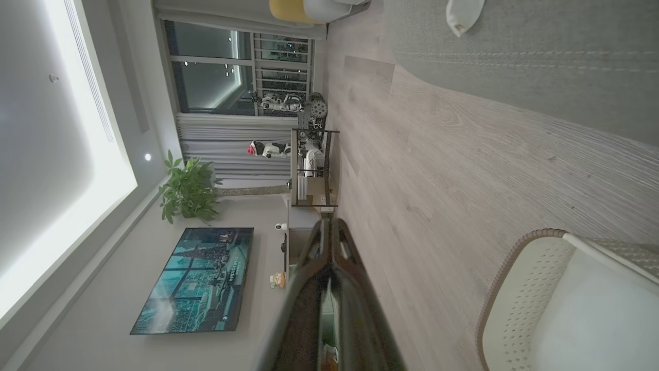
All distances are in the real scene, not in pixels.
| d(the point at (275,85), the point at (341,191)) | 2.15 m. |
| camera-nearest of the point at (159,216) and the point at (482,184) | The point at (482,184). |
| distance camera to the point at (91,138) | 2.81 m. |
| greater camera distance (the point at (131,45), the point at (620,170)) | The point at (131,45). |
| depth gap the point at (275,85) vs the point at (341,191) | 1.29 m. |
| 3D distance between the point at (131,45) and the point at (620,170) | 4.33 m. |
